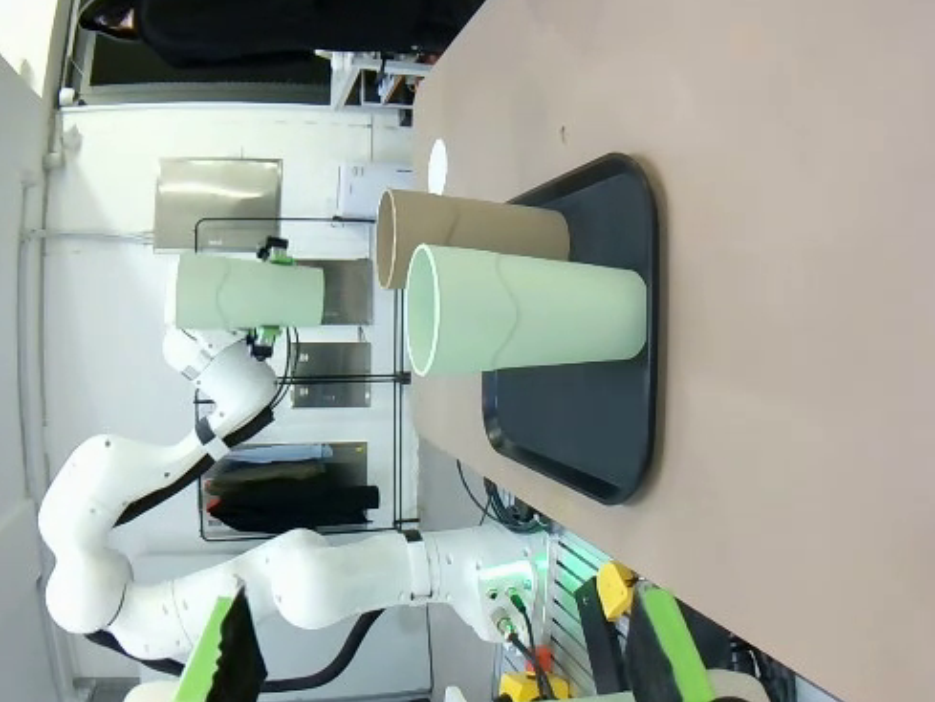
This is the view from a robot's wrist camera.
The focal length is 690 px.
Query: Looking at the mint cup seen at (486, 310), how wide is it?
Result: Somewhere near 7.2cm.
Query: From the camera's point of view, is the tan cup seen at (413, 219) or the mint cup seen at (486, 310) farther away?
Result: The farther one is the tan cup.
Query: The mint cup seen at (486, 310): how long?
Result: That's around 17.1cm.
